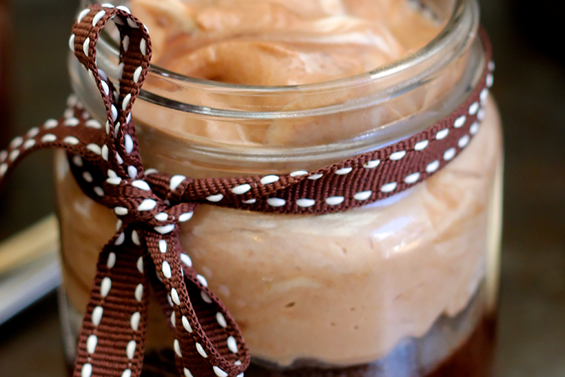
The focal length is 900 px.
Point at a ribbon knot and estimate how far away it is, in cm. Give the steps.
Position in the image: (148, 202)
Opposite edges: (104, 191), (192, 212)
Span in pixels = √((192 − 104)² + (212 − 191)²) = 90 px
Physical span ≈ 1.5 cm
Depth = focal length × physical span / span in pixels = 900 × 1.5 / 90 = 15.0 cm
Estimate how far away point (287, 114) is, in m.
0.150
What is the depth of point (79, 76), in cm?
17.5
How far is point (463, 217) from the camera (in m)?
0.165
